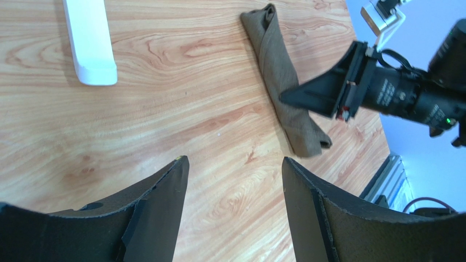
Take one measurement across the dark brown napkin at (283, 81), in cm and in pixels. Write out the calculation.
Real span ~ 5.2 cm
Edges: (267, 89), (297, 76)
Apparent span = sqrt((297 - 267)**2 + (89 - 76)**2) = 33 px
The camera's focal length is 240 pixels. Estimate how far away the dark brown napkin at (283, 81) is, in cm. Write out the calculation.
Depth = focal length * real span / apparent span = 240 * 5.2 / 33 = 37.8 cm
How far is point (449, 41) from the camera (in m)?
0.23
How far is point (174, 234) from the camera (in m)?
0.12
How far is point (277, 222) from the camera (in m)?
0.34
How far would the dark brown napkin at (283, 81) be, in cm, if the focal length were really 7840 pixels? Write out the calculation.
Depth = focal length * real span / apparent span = 7840 * 5.2 / 33 = 1235.4 cm
